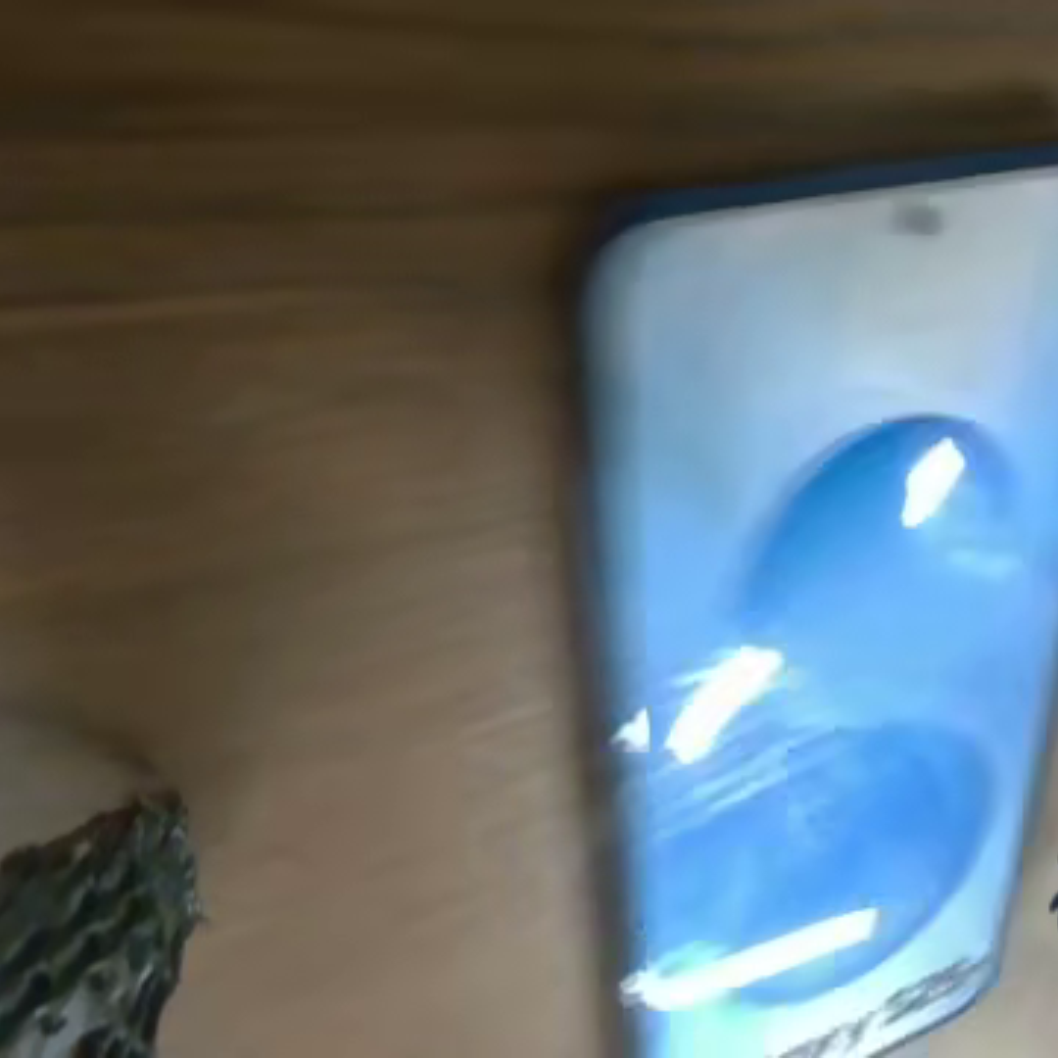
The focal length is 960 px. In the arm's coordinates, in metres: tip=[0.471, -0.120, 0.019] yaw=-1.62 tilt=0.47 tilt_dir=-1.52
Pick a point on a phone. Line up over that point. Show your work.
Phone: at (865, 324)
Where the gripper would land: (524, 701)
Gap right in the image: about 0.038 m
Gap up in the image: about 0.048 m
Image right, in the arm's axes = (cos(yaw), sin(yaw)) = (cos(-1.62), sin(-1.62)) = (-0.049, -0.999)
Image up, in the arm's axes = (-sin(yaw), cos(yaw)) = (0.999, -0.049)
Move = gap right * image right + gap up * image up = 0.038 * (-0.049, -0.999) + 0.048 * (0.999, -0.049) = (0.046, -0.040) m
New position = tip + move = (0.471, -0.120) + (0.046, -0.040) = (0.517, -0.160) m
Distance to move = sqrt(0.046^2 + (-0.040)^2) = 0.061 m
Already lined up (within 0.02 m)? 0.061 >= 0.02, so no
